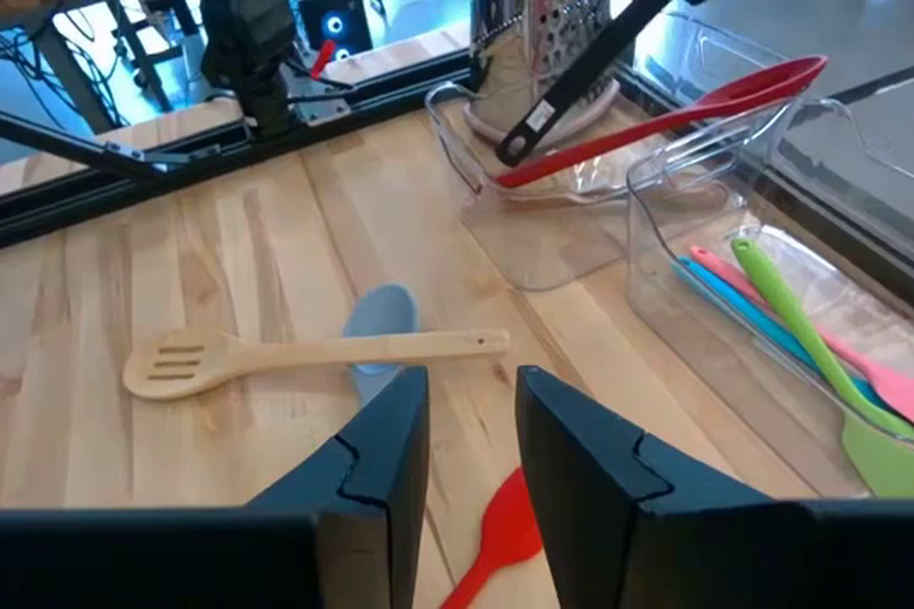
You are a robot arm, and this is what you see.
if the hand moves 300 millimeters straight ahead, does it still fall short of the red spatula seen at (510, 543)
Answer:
No.
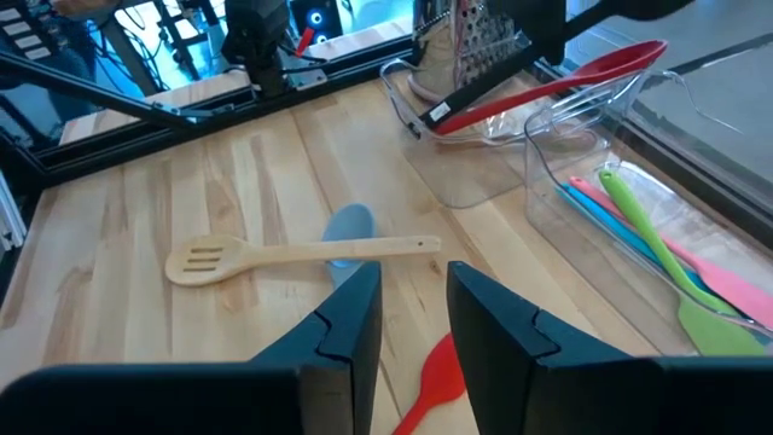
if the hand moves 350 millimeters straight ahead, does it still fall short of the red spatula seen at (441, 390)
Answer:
No.
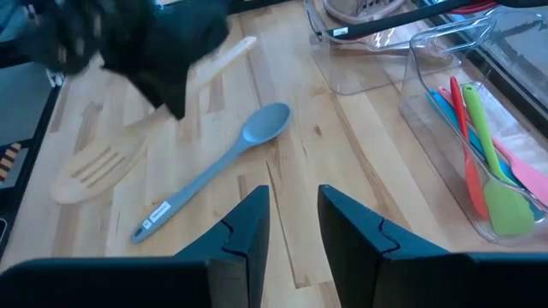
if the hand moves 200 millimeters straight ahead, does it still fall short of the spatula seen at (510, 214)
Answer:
No.
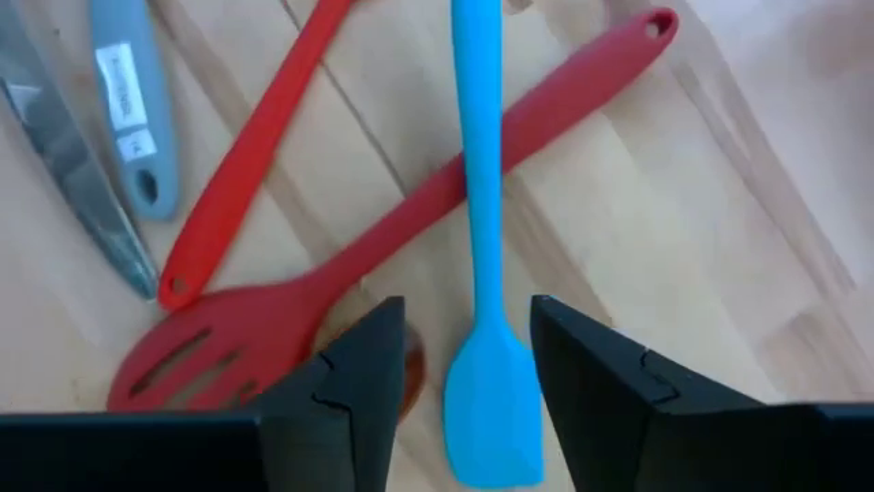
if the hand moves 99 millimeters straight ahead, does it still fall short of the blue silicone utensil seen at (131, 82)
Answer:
No.
